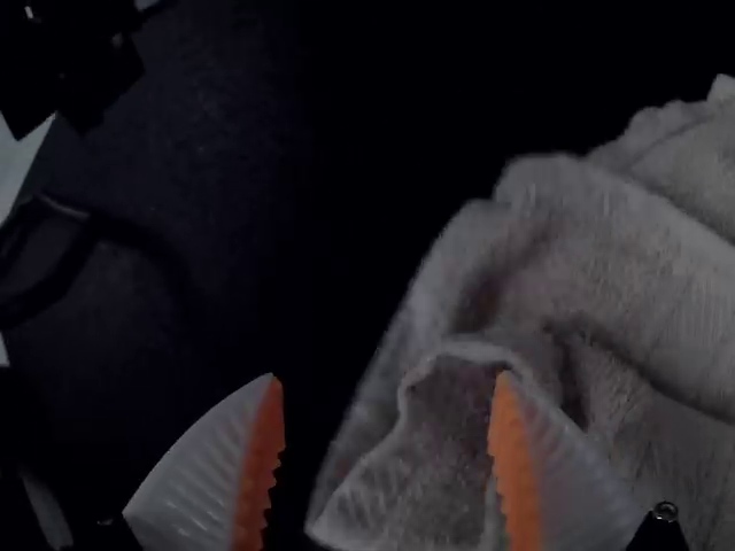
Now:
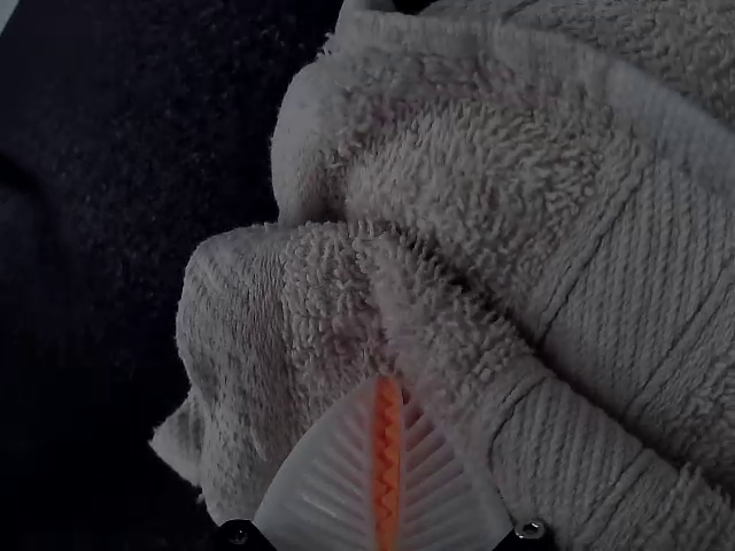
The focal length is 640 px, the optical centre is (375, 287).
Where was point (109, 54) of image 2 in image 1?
[234, 128]
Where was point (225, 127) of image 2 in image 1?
[383, 201]
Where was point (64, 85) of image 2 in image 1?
[180, 152]
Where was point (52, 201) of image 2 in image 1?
[185, 257]
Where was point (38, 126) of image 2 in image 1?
[151, 188]
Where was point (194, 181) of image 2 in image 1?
[358, 243]
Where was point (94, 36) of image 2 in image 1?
[209, 108]
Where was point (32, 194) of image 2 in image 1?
[155, 251]
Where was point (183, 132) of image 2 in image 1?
[339, 203]
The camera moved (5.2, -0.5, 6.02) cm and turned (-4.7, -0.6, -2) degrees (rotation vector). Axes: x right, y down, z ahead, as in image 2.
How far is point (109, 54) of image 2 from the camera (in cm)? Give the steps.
In image 1: (234, 128)
Lens distortion: too large to triangulate
Estimated depth ≈ 23.7 cm
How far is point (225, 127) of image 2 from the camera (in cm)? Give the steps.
In image 1: (383, 201)
Lens distortion: too large to triangulate
Estimated depth ≈ 18.0 cm
